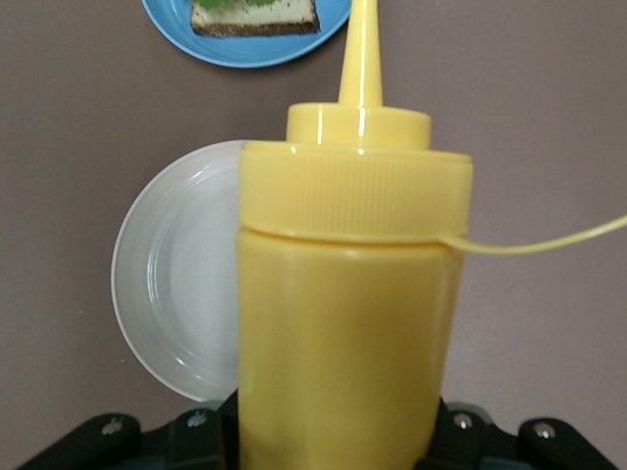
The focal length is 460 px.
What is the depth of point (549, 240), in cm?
35.6
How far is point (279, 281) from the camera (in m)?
0.078
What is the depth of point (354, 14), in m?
0.091
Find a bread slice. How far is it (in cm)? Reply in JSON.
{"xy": [293, 14], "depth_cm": 37.5}
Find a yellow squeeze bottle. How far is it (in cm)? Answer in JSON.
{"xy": [347, 276], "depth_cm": 7.5}
